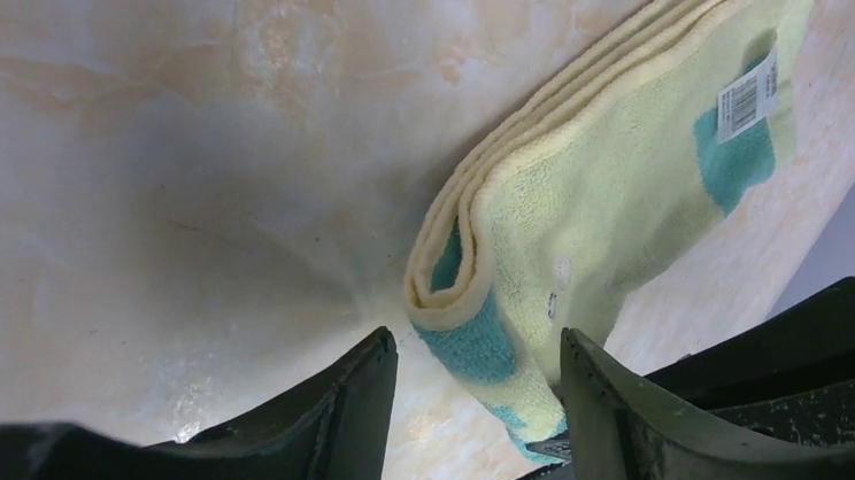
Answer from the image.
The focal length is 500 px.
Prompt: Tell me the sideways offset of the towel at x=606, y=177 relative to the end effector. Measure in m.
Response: right by 0.047 m

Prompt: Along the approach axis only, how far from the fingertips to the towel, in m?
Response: about 0.064 m

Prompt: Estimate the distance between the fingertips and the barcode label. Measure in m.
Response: about 0.173 m

